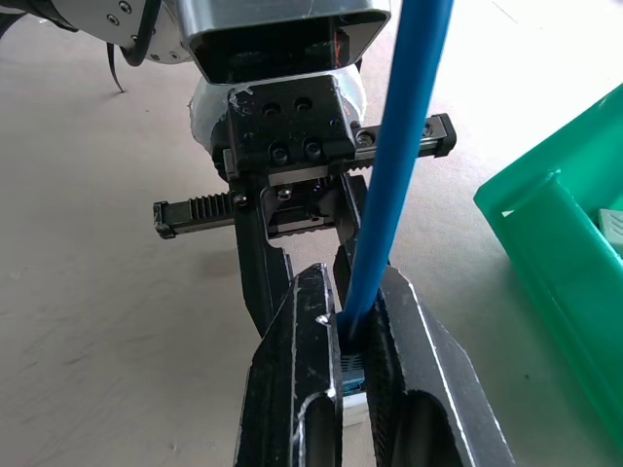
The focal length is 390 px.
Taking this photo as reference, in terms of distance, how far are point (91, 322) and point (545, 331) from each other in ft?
0.624

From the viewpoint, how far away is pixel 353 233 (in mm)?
129

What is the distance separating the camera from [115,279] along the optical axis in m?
0.173

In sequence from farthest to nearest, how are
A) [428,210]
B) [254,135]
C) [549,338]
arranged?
1. [428,210]
2. [549,338]
3. [254,135]

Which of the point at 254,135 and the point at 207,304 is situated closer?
the point at 254,135

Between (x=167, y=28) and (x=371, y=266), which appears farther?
(x=167, y=28)

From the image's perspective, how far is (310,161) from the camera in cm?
11.7

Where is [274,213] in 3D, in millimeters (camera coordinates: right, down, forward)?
(-12, -8, 147)

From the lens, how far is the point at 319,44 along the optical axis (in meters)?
0.108

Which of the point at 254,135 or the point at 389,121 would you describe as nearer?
the point at 389,121

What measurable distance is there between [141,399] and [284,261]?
0.081 meters

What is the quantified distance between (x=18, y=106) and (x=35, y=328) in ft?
0.562

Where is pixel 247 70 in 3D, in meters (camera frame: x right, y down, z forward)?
(-0.018, -0.049, 0.116)

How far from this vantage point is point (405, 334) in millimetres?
65

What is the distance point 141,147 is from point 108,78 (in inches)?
3.25

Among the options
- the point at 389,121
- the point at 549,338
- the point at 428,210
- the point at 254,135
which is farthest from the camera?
the point at 428,210

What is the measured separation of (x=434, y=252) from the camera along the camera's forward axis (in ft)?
0.593

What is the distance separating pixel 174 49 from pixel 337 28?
120 millimetres

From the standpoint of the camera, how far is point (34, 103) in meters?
0.253

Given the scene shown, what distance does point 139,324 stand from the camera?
0.160 metres

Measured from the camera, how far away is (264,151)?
0.378ft

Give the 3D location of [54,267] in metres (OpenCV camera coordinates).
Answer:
(-0.118, 0.016, 0.179)
